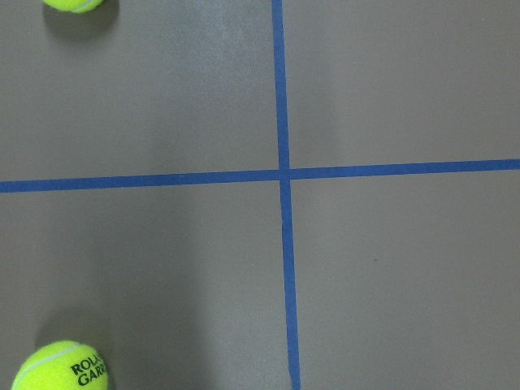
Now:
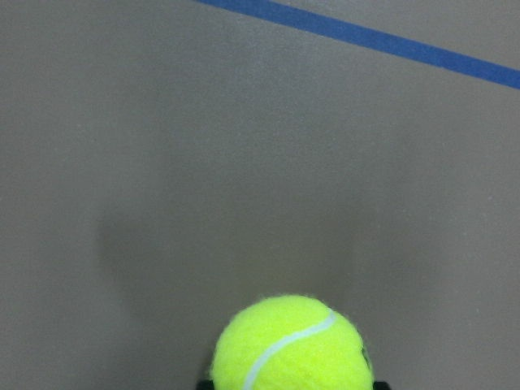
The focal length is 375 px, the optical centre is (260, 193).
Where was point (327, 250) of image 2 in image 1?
[80, 312]
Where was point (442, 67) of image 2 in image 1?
[121, 186]
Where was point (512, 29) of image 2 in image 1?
[159, 150]
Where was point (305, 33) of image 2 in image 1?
[33, 192]
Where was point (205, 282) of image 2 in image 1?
[13, 349]
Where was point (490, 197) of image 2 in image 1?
[173, 253]
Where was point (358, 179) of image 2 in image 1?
[87, 265]
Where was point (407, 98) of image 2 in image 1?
[104, 210]
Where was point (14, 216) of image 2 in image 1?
out of view
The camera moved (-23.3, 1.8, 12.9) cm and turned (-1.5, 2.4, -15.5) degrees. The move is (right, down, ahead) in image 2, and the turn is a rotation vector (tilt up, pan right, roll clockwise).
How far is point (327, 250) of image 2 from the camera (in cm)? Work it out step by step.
Match in image 1: (80, 312)
Lens distortion: small
With the camera's turn undone = (80, 312) rotated by (1.5, -2.4, 15.5) degrees = (37, 249)
Disparity in x = 37 - 327 = -290 px
Pixels from centre = 37 - 260 = -223 px
Depth = (focal length * move right - pixels from centre * move ahead) / disparity = (375 * (-23.3) - (-223) * 12.9) / (-290) = (-8737.5 - (-2876.7)) / (-290) = -5860.8 / (-290) = 20.2 cm
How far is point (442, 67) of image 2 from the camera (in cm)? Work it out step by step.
Match in image 1: (121, 186)
Lens distortion: small
With the camera's turn undone = (121, 186) rotated by (1.5, -2.4, 15.5) degrees = (111, 136)
Disparity in x = 111 - 442 = -331 px
Pixels from centre = 111 - 260 = -149 px
Depth = (focal length * move right - pixels from centre * move ahead) / disparity = (375 * (-23.3) - (-149) * 12.9) / (-331) = (-8737.5 - (-1922.1)) / (-331) = -6815.4 / (-331) = 20.6 cm
